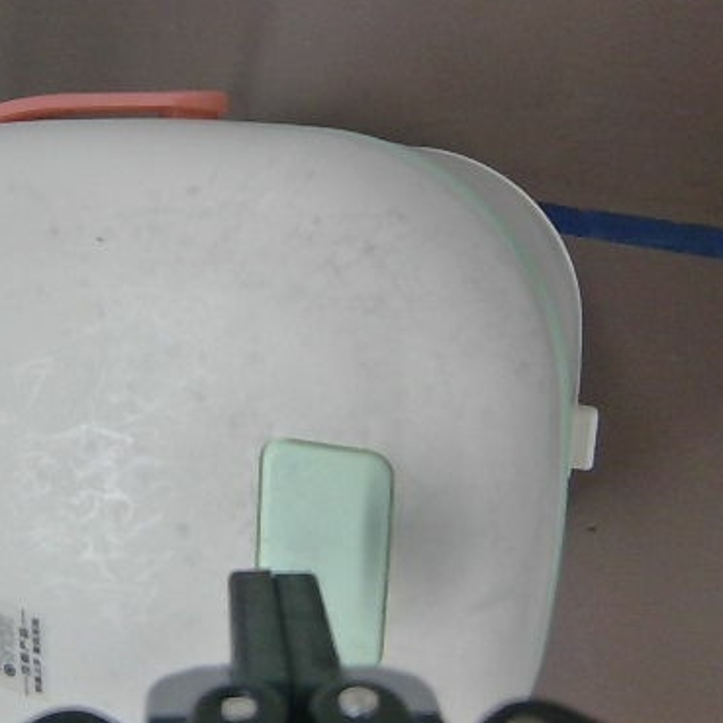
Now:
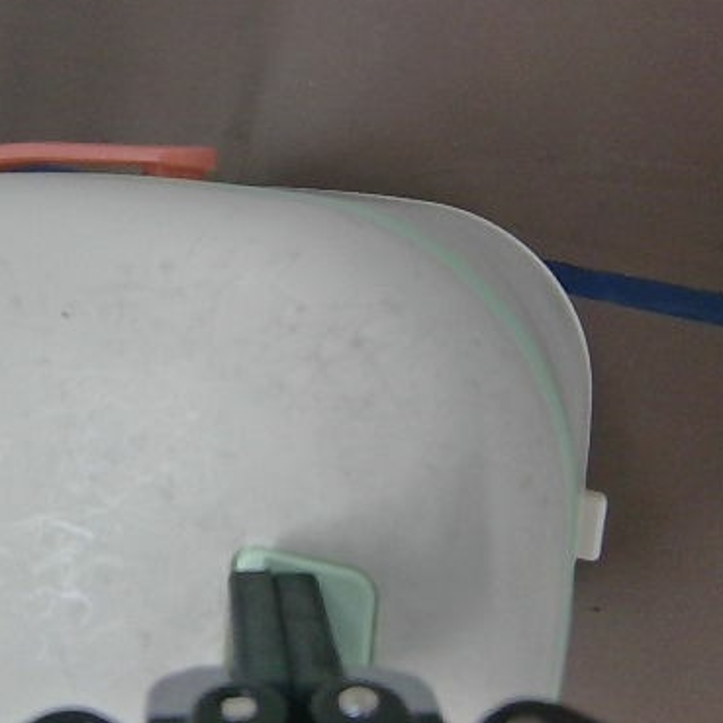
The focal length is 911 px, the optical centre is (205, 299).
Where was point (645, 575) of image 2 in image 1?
[638, 495]
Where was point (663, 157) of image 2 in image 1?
[643, 98]
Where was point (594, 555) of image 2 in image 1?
[588, 465]
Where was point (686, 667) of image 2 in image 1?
[679, 579]
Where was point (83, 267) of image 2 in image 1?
[114, 195]
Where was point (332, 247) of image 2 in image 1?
[342, 166]
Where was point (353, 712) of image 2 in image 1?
on the gripper
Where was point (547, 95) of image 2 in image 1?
[533, 44]
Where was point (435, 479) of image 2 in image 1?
[443, 366]
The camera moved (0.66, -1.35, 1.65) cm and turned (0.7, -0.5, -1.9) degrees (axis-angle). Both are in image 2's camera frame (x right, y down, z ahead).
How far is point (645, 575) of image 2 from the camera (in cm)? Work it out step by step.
In image 1: (638, 495)
Lens distortion: small
Corrected for the turn = (638, 495) rotated by (-0.7, 0.5, 1.9) degrees = (642, 522)
Disparity in y = 522 - 575 = -53 px
Pixels from centre = 522 - 299 = 223 px
Depth = (focal length × move down - pixels from centre × move ahead) / disparity = (911 × (-1.35) - 223 × 1.65) / (-53) = (-1229.85 - 367.95) / (-53) = -1597.8 / (-53) = 30.1 cm
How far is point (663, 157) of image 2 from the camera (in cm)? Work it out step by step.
In image 1: (643, 98)
Lens distortion: small
Corrected for the turn = (643, 98) rotated by (-0.7, 0.5, 1.9) degrees = (658, 124)
Disparity in y = 124 - 157 = -33 px
Pixels from centre = 124 - 299 = -175 px
Depth = (focal length × move down - pixels from centre × move ahead) / disparity = (911 × (-1.35) - (-175) × 1.65) / (-33) = (-1229.85 - (-288.75)) / (-33) = -941.1 / (-33) = 28.5 cm
